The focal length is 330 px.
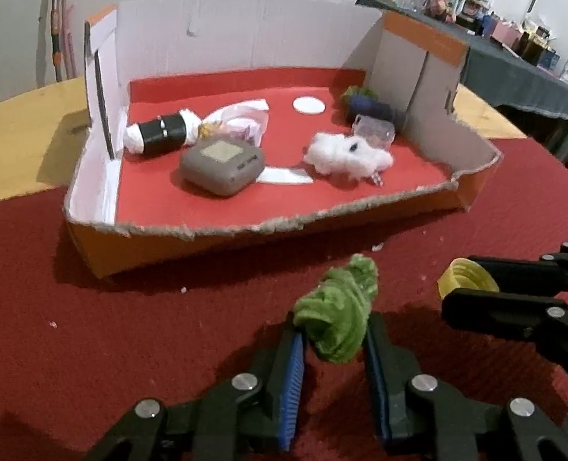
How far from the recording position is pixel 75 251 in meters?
0.17

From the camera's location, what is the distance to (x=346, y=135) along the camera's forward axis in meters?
0.28

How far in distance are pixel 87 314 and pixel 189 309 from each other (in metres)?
0.06

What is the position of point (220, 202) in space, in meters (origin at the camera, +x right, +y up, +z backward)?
(-0.041, 0.018, -0.204)

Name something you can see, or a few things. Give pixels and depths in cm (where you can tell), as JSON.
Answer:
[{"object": "open cardboard box", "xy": [279, 237]}, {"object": "grey case", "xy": [222, 166], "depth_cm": 19.9}, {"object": "black-and-white roll", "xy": [160, 132], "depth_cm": 22.2}]

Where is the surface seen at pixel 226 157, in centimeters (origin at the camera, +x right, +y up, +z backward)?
(-3.8, 4.8, -20.7)

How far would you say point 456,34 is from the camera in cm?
83.0

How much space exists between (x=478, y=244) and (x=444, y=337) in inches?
3.64

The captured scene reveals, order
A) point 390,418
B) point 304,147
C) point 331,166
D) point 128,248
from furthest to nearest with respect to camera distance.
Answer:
1. point 304,147
2. point 331,166
3. point 128,248
4. point 390,418

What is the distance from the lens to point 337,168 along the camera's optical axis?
22.7 centimetres

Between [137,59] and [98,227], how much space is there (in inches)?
7.97

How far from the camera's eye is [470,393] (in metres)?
0.14

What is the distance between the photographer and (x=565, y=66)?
1.05 meters

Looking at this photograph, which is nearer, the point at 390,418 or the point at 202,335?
the point at 390,418

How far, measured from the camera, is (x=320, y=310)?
0.10m

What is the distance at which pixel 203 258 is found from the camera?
179mm

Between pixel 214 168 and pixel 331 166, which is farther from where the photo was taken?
pixel 331 166

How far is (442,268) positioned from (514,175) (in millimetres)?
208
